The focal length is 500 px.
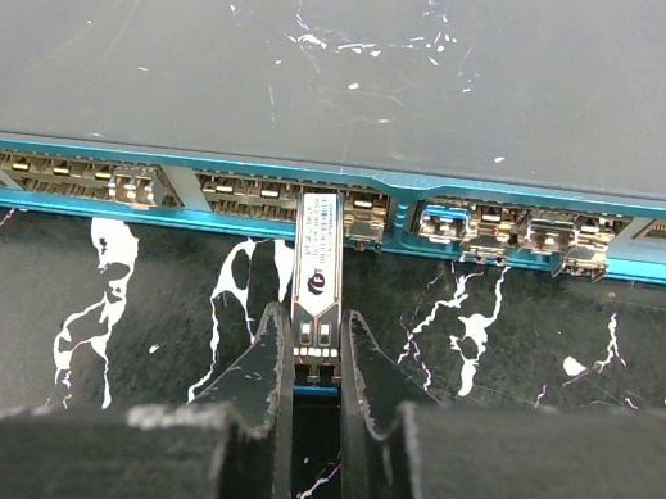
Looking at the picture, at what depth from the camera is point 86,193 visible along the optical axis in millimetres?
172

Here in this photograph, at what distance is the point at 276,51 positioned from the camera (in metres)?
0.152

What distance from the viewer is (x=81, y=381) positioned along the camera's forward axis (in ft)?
0.509

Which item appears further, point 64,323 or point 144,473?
point 64,323

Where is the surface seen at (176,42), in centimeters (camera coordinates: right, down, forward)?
(-4.8, -6.4, 15.4)

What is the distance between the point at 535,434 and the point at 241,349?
0.133 meters

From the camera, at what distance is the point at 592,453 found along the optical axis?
0.033 meters

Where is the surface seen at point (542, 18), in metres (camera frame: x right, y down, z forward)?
(0.064, -0.071, 0.154)

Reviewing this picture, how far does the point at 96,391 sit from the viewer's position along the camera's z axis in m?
0.154

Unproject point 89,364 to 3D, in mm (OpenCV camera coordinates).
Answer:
(-78, 37, 157)

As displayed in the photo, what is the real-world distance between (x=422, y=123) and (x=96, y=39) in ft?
0.342

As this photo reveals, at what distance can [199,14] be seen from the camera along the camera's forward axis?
15.9 centimetres

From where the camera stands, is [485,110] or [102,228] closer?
[485,110]

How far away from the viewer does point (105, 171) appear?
6.19 inches

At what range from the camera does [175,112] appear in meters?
0.143

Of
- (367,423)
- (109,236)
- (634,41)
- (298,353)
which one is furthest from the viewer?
(109,236)

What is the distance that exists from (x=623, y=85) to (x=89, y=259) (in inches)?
6.96

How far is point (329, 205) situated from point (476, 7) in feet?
0.262

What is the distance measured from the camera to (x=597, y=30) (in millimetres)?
152

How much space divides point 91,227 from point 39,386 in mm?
56

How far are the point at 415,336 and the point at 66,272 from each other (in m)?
0.120

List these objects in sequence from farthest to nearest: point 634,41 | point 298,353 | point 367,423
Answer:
point 634,41 → point 298,353 → point 367,423
